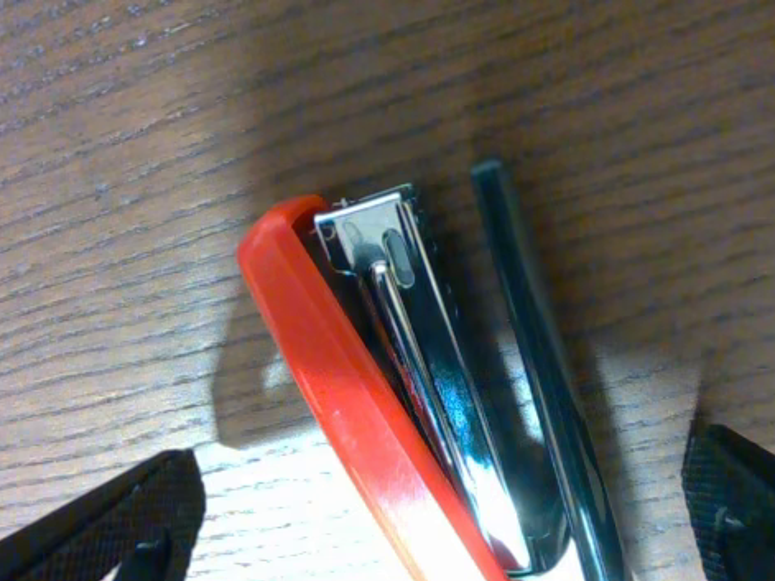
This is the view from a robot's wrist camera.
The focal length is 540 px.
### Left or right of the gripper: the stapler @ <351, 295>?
left

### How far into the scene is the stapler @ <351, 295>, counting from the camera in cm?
around 7.8 cm

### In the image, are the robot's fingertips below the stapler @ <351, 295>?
yes

